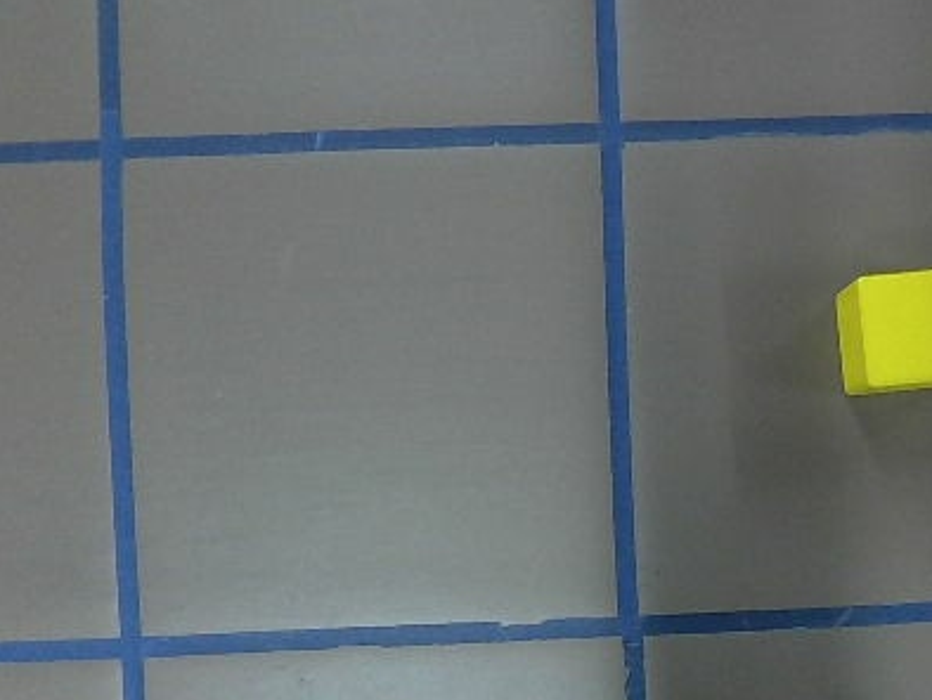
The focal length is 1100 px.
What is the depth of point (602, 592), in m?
0.529
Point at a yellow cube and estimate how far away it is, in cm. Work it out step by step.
Position in the image: (904, 320)
Edges: (900, 272), (912, 390)
Size in pixels = sqrt((912 - 900)^2 + (390 - 272)^2) = 119 px
True size: about 5.2 cm
Distance from the camera = focal length * true size / size in pixels = 1100 * 5.2 / 119 = 48.1 cm
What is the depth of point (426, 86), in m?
0.527
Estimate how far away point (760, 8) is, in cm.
53.1
